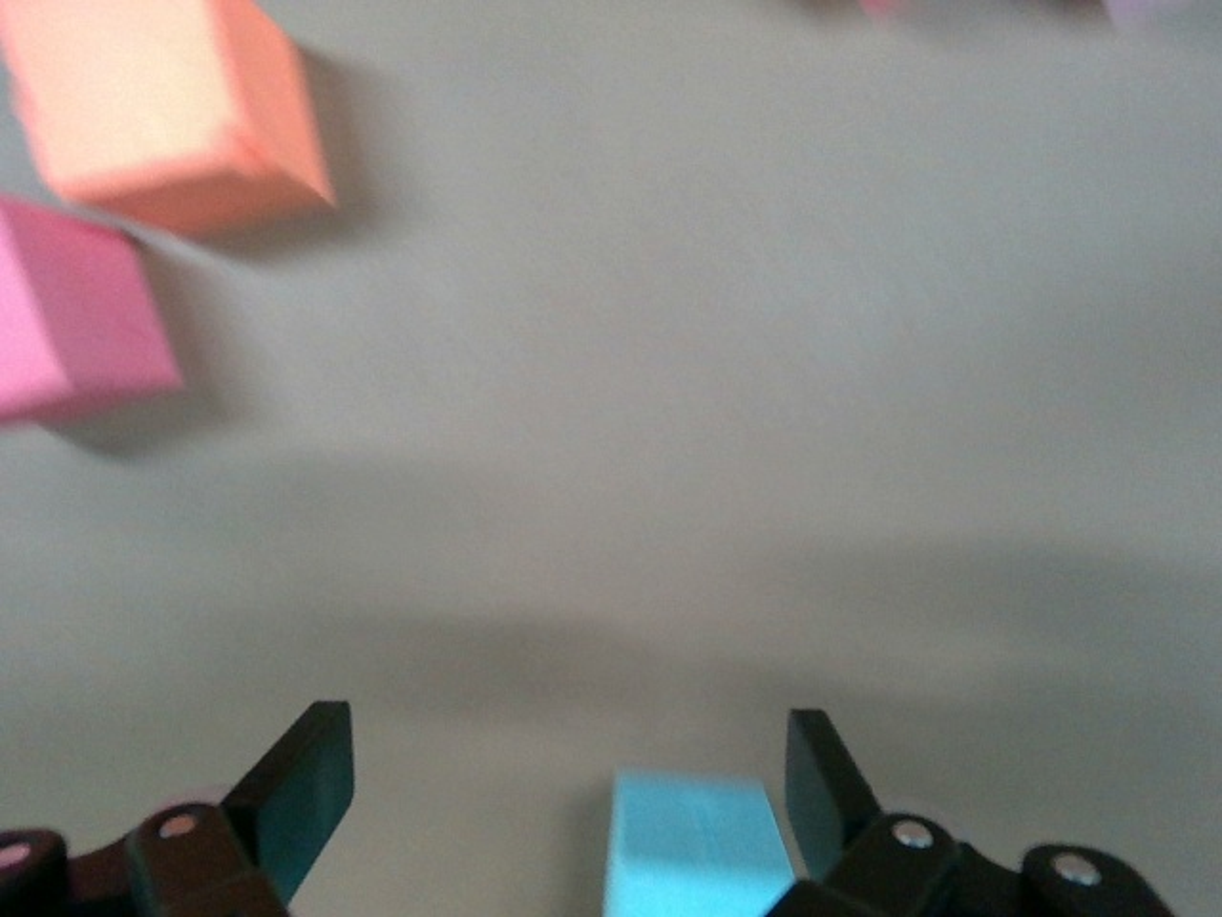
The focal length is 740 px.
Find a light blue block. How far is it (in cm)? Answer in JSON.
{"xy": [697, 849], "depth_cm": 25.6}
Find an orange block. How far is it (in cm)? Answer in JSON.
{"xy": [167, 115], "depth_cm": 21.4}
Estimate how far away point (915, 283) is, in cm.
27.3
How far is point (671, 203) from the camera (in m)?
0.270
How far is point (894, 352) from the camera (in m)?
0.275
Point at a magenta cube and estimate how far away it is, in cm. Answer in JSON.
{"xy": [83, 335], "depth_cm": 23.3}
